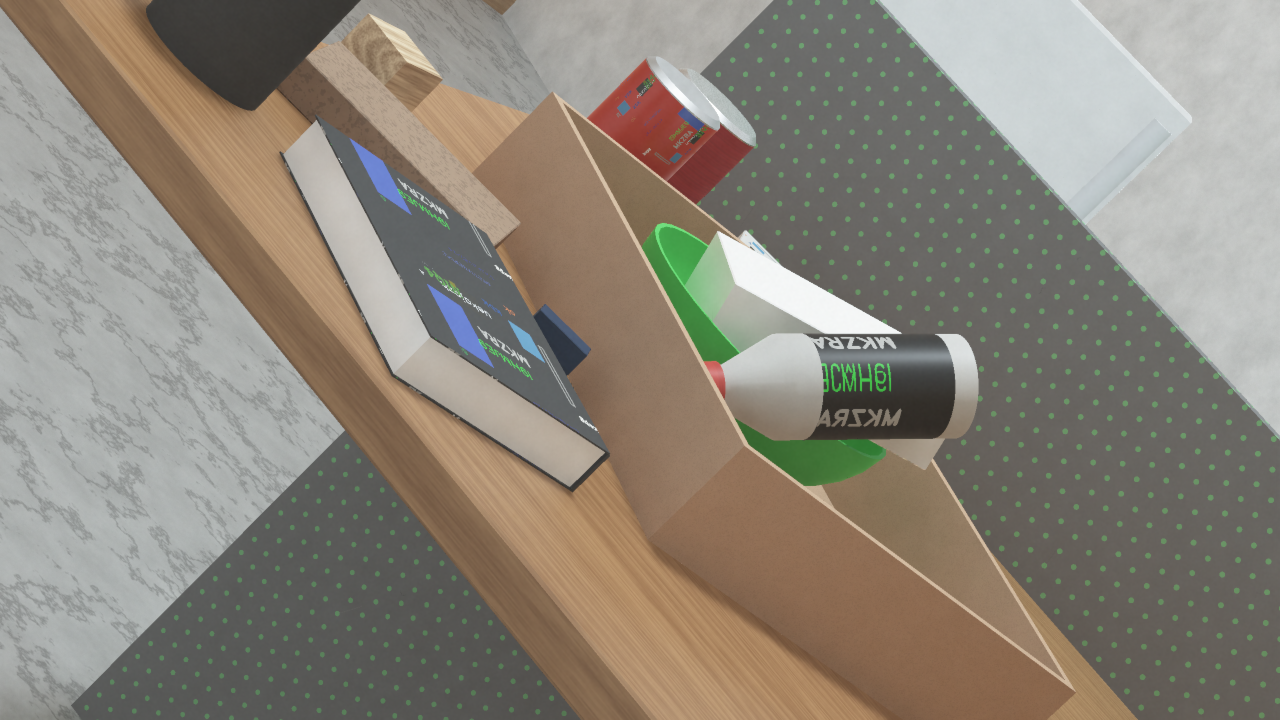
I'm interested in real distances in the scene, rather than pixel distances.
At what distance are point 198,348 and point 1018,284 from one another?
1.362 m

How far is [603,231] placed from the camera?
2.173 m

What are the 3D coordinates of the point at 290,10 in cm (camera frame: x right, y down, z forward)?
(-19.0, -19.0, 198.8)

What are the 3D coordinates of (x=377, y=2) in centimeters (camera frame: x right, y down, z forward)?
(-40.7, -55.4, 568.2)

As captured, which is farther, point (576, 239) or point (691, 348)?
point (576, 239)

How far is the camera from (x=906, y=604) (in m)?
2.068

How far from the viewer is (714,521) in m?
1.997

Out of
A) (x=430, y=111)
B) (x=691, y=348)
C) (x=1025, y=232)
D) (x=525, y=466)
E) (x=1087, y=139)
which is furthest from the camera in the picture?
(x=1087, y=139)

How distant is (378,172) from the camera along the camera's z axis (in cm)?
201.2

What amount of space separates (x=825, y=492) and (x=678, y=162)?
23.5 centimetres

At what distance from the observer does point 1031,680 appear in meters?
2.128

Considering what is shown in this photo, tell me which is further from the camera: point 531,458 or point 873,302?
point 873,302

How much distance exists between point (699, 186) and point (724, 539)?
540 millimetres

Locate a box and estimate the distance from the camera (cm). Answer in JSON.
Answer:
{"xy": [391, 134], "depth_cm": 211.6}

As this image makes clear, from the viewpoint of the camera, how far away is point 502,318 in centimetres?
198.0

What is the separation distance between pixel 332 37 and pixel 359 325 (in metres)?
3.448

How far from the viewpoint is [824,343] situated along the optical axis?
6.891ft

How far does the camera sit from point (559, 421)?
191.5cm
